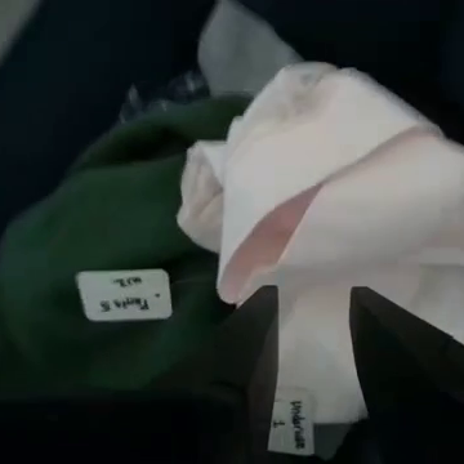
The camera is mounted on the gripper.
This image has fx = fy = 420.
Is the pale grey garment at (244, 53) to the gripper's left or to its right? Tell me briefly. Answer: Easy: left.
how far in front of the tool tip is the pale grey garment at (244, 53), along the approach
Answer in millimetres. Tell me briefly. Answer: It's 273 mm.
